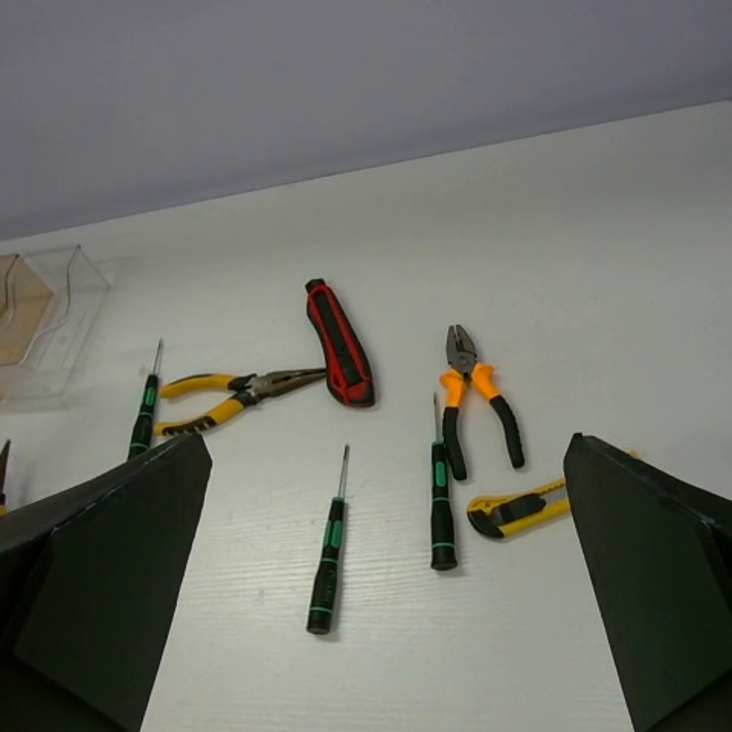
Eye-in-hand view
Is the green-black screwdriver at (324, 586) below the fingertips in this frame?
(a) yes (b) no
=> (a) yes
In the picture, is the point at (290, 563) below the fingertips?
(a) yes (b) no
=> (a) yes
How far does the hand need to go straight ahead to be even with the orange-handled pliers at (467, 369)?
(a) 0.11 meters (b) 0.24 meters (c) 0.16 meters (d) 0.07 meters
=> (b) 0.24 meters
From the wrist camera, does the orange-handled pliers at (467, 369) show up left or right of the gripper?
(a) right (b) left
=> (a) right
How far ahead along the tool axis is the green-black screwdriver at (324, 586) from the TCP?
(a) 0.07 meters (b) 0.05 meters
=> (a) 0.07 meters
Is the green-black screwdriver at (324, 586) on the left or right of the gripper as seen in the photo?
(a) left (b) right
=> (a) left
